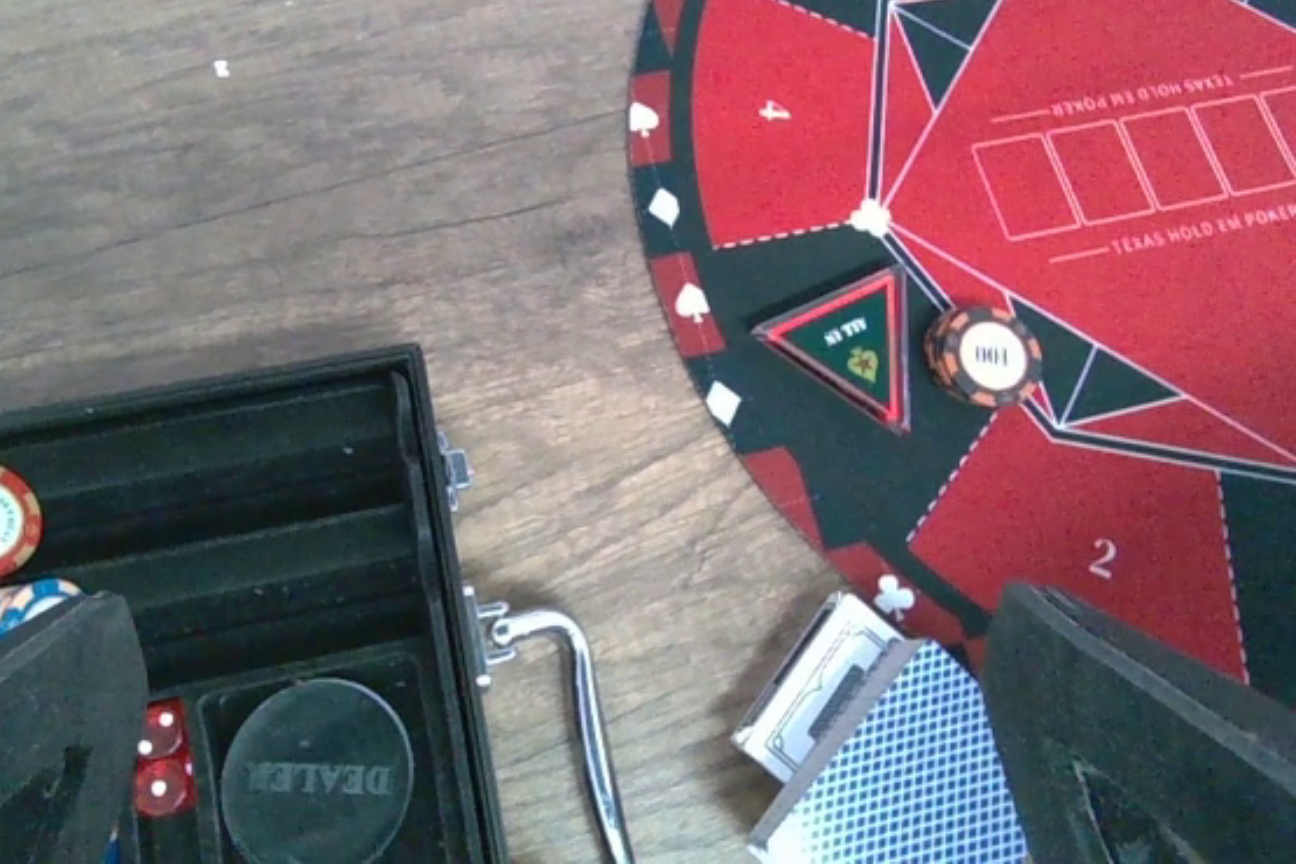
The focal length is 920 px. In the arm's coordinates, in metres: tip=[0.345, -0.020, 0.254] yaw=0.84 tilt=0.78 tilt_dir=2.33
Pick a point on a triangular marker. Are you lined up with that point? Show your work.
Triangular marker: at (841, 337)
Where the gripper would land if lowered vertically: (516, 638)
Gap right in the picture ≈ 0.130 m
Gap up in the picture ≈ 0.113 m
Picture right, in the arm's axes = (cos(yaw), sin(yaw)) = (cos(0.84), sin(0.84)) = (0.667, 0.745)
Picture up, in the arm's axes = (-sin(yaw), cos(yaw)) = (-0.745, 0.667)
Move = gap right × picture right + gap up × picture up = 0.130 × (0.667, 0.745) + 0.113 × (-0.745, 0.667) = (0.003, 0.172) m
New position = tip + move = (0.345, -0.020) + (0.003, 0.172) = (0.348, 0.152) m
Length of the move = √(0.003² + 0.172²) = 0.172 m
Lined up (within 0.02 m)? 0.172 ≥ 0.02, so no
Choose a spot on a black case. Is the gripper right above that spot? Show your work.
Black case: at (265, 512)
Where the gripper would land if lowered vertically: (516, 638)
Gap right in the picture ≈ -0.089 m
Gap up in the picture ≈ 0.042 m
Picture right, in the arm's axes = (cos(yaw), sin(yaw)) = (cos(0.84), sin(0.84)) = (0.667, 0.745)
Picture up, in the arm's axes = (-sin(yaw), cos(yaw)) = (-0.745, 0.667)
Move = gap right × picture right + gap up × picture up = -0.089 × (0.667, 0.745) + 0.042 × (-0.745, 0.667) = (-0.091, -0.038) m
New position = tip + move = (0.345, -0.020) + (-0.091, -0.038) = (0.254, -0.058) m
Length of the move = √((-0.091)² + (-0.038)²) = 0.099 m
Lined up (within 0.02 m)? 0.099 ≥ 0.02, so no
